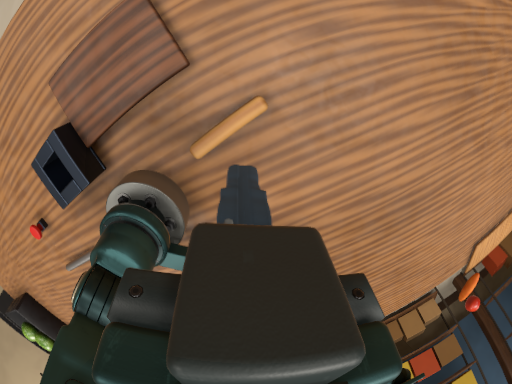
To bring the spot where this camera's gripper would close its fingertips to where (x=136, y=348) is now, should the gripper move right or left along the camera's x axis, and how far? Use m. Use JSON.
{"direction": "left", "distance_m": 0.017}

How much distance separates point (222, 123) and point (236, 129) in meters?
0.02

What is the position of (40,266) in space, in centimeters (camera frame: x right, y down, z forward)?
(-74.8, 25.8, 46.1)

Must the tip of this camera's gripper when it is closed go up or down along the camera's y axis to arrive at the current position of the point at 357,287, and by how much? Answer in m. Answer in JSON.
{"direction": "down", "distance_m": 0.044}

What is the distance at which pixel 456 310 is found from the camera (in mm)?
2673

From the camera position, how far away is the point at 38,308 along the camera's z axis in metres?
0.59

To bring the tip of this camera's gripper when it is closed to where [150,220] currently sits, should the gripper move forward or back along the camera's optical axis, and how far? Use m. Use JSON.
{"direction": "forward", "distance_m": 0.103}

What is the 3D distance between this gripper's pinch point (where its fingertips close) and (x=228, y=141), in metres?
0.17

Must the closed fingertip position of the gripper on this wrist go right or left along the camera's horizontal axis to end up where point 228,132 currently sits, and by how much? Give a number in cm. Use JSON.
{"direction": "left", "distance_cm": 2.7}

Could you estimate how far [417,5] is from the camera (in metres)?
0.20

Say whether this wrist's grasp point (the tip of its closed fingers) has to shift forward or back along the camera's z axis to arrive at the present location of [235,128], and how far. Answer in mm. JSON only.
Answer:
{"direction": "forward", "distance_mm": 120}

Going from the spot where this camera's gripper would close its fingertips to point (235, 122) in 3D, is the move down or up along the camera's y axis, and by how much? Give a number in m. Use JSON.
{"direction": "up", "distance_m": 0.080}

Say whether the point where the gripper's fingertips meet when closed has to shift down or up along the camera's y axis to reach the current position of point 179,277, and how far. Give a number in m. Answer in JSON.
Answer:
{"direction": "down", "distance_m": 0.039}

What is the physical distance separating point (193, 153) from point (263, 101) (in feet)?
0.40

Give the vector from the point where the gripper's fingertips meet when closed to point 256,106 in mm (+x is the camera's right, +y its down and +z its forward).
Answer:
(11, -100, 106)

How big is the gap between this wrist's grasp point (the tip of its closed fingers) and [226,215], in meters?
0.07

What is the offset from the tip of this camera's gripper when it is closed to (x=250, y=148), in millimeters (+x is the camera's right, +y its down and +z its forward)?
(2, -53, 160)

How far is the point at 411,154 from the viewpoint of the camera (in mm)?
347

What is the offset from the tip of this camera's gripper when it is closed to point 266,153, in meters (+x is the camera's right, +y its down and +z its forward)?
(0.027, -0.046, 0.166)

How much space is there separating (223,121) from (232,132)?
0.02 meters
